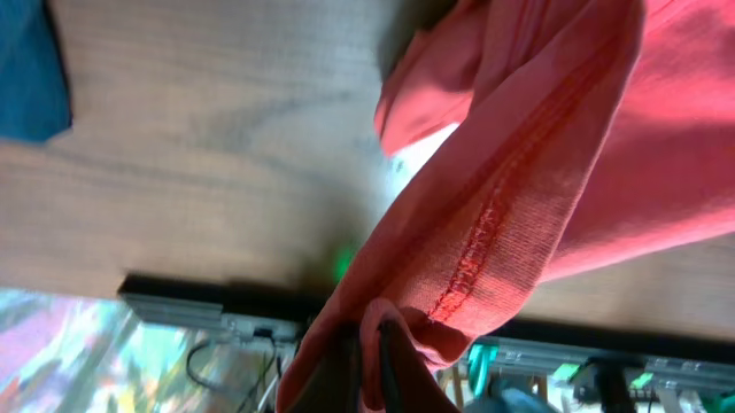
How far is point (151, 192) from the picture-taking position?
10.43 inches

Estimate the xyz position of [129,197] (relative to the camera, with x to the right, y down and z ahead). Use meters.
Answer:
(-0.178, -0.007, 0.273)

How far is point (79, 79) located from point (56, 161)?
83 millimetres

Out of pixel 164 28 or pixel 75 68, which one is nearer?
pixel 164 28

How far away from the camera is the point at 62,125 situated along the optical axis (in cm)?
21.5

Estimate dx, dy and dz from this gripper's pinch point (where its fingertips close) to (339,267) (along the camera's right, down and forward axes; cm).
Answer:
(-2.4, 1.5, 20.6)

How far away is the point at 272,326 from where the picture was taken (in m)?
0.327

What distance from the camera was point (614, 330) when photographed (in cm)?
31.8

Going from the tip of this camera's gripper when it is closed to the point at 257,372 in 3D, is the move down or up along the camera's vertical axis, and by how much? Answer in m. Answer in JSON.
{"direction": "down", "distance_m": 0.112}

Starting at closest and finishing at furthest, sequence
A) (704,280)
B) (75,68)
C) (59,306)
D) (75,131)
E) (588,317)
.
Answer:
(75,68) → (75,131) → (704,280) → (588,317) → (59,306)

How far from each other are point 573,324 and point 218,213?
30.4 centimetres

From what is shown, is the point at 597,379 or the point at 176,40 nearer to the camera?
the point at 176,40

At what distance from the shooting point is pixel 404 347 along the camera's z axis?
7.5cm

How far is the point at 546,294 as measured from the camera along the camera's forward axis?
0.963ft

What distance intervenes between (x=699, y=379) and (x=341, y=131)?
0.382 meters

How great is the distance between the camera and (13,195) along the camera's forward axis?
28.8 centimetres

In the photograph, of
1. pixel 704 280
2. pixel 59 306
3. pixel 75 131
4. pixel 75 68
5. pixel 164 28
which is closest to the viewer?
pixel 164 28

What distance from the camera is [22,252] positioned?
0.348 metres

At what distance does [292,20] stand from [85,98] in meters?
0.139

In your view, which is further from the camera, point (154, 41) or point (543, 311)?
point (543, 311)

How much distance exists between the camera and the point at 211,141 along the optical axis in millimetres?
226

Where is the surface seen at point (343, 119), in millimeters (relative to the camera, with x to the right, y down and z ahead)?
(-15, -48, 204)

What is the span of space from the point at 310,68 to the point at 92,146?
16.3cm

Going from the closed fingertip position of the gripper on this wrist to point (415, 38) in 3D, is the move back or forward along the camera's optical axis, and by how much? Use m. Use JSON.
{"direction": "forward", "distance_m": 0.070}

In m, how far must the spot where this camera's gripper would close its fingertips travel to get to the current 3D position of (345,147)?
0.141

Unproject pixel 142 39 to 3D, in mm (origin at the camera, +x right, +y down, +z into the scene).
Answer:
(-114, -84, 184)

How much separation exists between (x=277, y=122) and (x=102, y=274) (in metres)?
0.280
